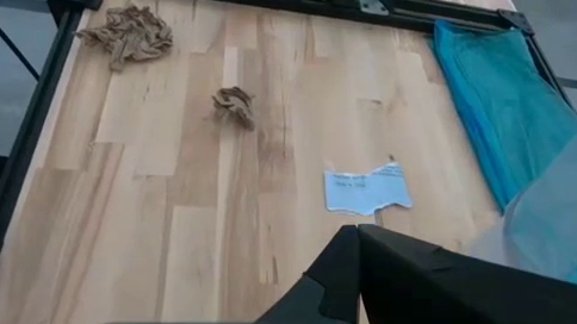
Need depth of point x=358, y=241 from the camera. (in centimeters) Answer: roughly 9.1 centimeters
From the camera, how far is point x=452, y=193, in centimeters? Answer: roughly 48.0 centimeters
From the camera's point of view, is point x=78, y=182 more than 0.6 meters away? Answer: no
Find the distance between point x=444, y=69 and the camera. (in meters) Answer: roughly 0.607 meters
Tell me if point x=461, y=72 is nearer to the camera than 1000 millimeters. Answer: yes
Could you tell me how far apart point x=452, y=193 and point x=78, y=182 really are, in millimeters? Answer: roughly 429 millimeters
